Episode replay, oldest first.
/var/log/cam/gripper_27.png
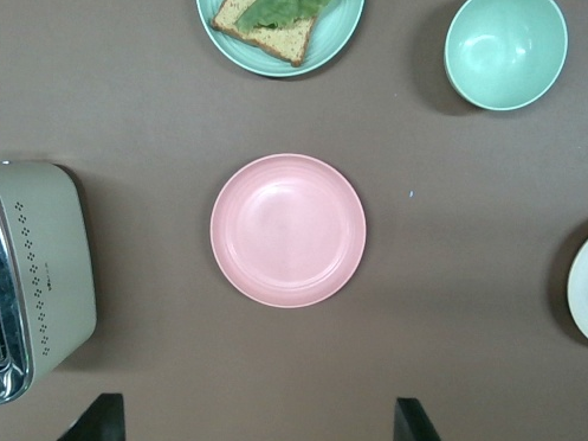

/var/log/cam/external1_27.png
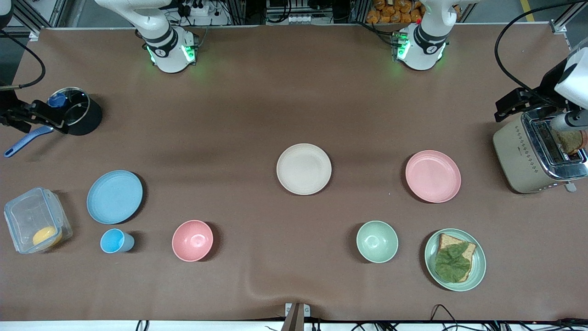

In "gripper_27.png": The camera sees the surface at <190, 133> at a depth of 0.59 m.
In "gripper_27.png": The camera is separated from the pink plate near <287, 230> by 0.61 m.
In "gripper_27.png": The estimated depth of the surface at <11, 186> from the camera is 0.47 m.
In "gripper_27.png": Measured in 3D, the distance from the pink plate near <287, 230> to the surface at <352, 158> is 0.12 m.
